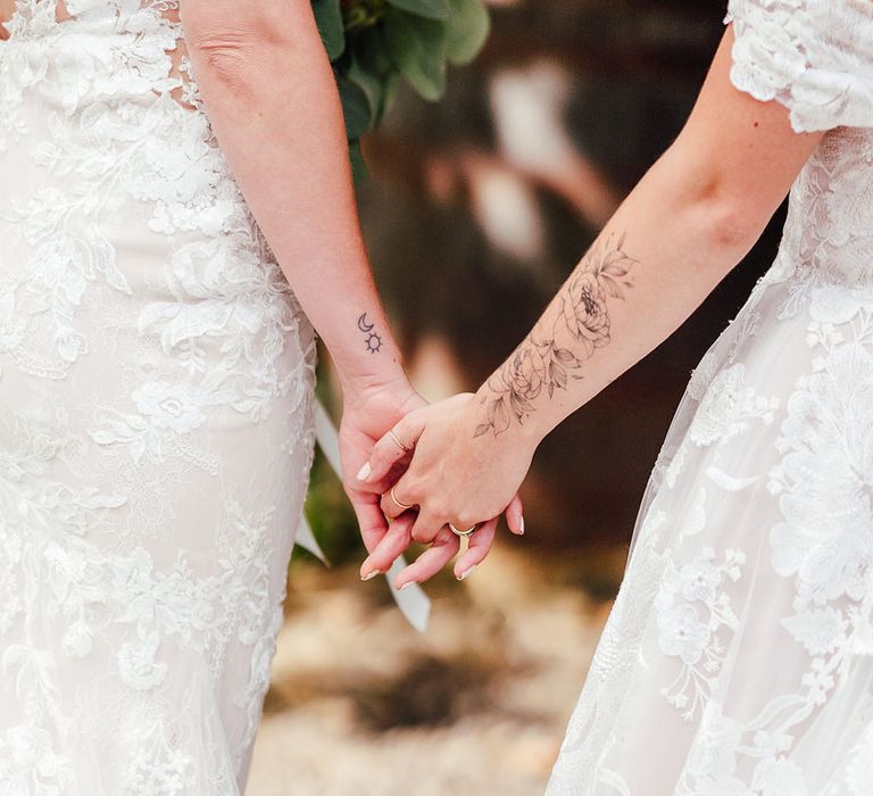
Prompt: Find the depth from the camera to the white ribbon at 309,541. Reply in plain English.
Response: Somewhere near 1.30 m.

